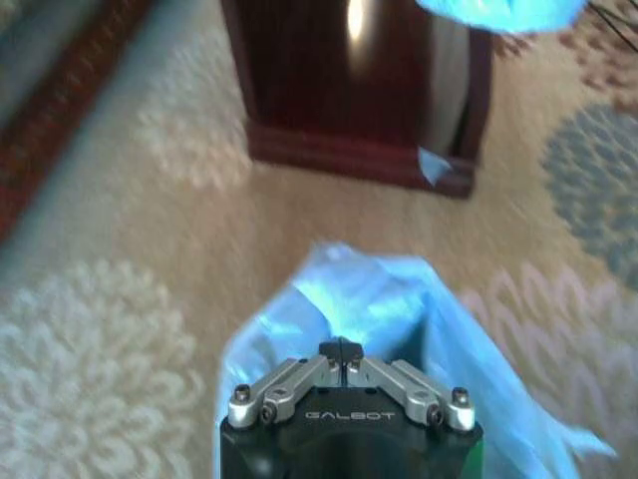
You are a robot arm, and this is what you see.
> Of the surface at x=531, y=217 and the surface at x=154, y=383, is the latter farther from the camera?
nope
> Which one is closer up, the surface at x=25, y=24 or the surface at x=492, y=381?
the surface at x=492, y=381
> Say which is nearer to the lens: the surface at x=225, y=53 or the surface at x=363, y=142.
the surface at x=363, y=142
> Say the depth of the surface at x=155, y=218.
63.1 centimeters
